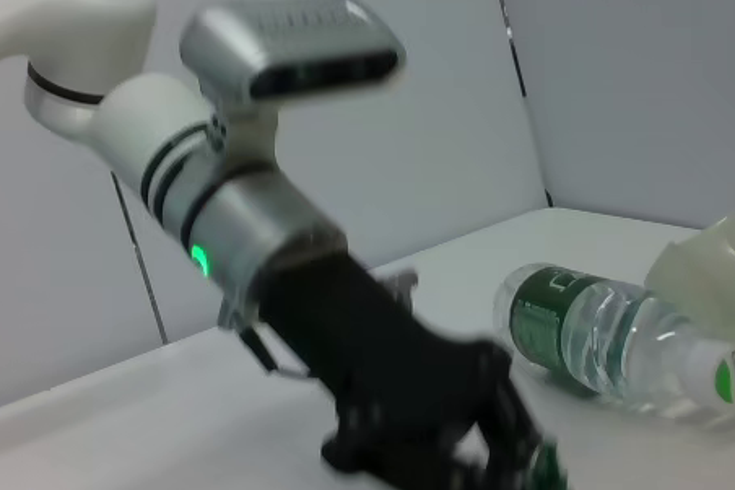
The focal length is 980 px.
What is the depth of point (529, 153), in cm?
98.0
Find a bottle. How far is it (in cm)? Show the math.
Pixel: (626, 345)
Endpoints: (610, 405), (642, 287)
Span in the image = sqrt((642 - 610)^2 + (405 - 287)^2) = 122 px
Real span: about 6.2 cm
Distance from the camera = focal length * real span / span in the image = 980 * 6.2 / 122 = 49.8 cm
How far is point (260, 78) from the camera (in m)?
0.418
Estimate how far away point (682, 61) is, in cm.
74.7
